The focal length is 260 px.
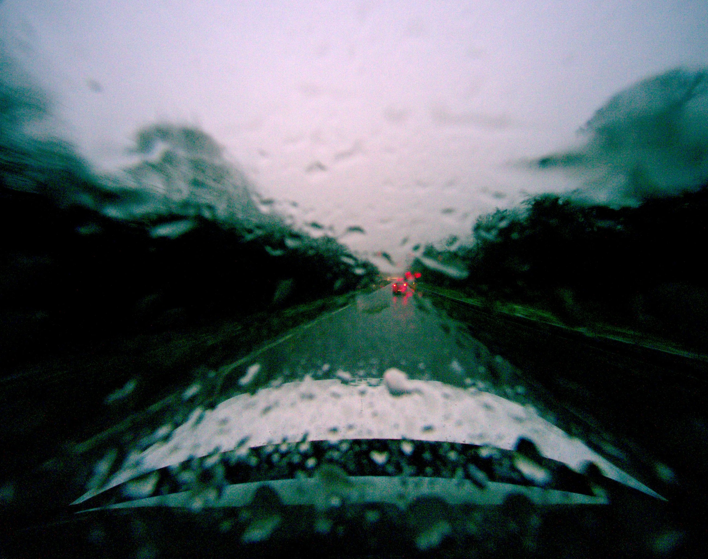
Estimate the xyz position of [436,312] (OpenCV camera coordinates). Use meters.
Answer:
(3.86, 1.68, 13.16)

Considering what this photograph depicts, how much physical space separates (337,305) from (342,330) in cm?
980

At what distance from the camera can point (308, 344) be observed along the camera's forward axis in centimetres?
686

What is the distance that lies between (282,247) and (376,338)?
19513 mm

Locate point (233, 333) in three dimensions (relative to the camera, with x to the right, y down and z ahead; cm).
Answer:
(-389, 172, 825)

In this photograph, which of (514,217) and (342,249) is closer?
(514,217)

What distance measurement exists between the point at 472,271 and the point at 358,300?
3240cm

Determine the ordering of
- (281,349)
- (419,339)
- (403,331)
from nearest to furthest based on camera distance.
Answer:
(281,349) < (419,339) < (403,331)

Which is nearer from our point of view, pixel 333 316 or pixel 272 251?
pixel 333 316

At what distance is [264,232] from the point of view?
2033cm

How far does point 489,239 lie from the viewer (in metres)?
30.0

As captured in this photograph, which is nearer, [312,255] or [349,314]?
[349,314]

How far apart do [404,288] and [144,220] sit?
23000 millimetres

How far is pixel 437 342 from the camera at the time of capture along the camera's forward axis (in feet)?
22.3

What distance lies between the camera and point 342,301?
73.3 ft

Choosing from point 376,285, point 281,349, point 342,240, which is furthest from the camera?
point 342,240

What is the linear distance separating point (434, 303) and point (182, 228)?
50.7 ft

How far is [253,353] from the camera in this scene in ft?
20.4

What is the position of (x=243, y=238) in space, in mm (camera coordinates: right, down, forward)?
(-8249, -2815, 18961)

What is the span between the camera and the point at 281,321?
418 inches

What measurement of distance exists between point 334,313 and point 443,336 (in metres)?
6.93

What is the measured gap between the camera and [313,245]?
3175cm

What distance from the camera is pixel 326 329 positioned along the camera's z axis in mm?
8805
